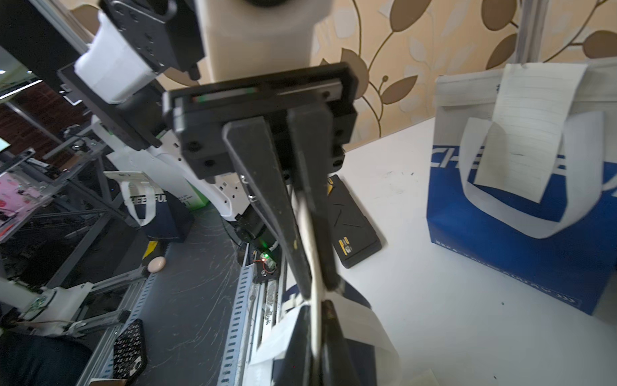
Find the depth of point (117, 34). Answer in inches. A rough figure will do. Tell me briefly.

The estimated depth of point (117, 34) from the camera is 9 in.

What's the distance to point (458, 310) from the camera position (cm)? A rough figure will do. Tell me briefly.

Point (458, 310) has a depth from the camera of 34 cm.

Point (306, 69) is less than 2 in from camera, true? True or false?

False.

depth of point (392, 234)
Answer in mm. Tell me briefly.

Relative to the camera, point (392, 234) sits at a depth of 471 mm.

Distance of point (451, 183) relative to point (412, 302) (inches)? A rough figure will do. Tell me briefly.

Measured in 3D, the distance from point (412, 302) to point (451, 183) is 8 in.

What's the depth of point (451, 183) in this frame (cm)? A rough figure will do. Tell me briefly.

The distance from the camera to point (451, 183) is 33 cm.

